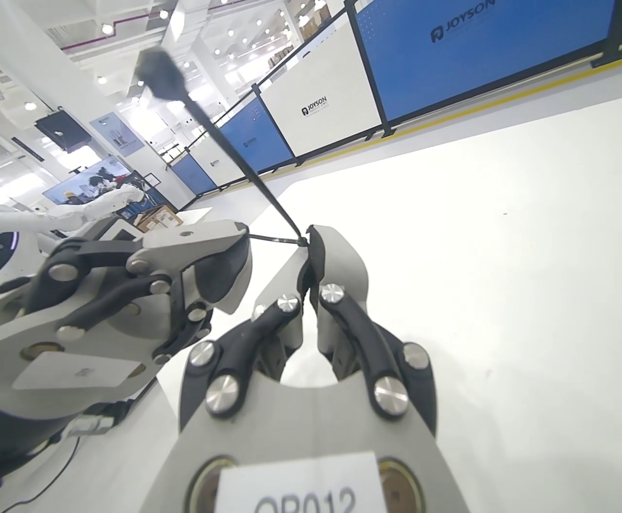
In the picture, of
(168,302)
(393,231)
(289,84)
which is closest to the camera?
(168,302)

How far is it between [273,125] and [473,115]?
6.220 ft

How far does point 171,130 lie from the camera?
13.902 feet

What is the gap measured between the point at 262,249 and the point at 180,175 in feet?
14.726

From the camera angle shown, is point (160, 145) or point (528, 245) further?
point (160, 145)

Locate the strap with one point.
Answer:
(242, 170)

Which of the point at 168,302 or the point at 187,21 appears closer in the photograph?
the point at 168,302

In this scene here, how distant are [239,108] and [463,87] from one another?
219.2 centimetres

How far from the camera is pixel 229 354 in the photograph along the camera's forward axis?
0.223 ft

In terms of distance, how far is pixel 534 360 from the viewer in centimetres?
15.6

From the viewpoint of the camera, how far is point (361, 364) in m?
0.067

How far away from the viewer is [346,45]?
5.229ft

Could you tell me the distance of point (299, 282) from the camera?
102mm

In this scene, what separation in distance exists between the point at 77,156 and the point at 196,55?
2.738m

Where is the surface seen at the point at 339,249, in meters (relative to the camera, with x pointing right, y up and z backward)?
(0.006, -0.005, -0.107)

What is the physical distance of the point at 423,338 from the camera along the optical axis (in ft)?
0.656

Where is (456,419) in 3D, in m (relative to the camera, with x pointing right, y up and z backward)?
(0.091, -0.128, -0.154)

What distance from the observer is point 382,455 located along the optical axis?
0.165 feet
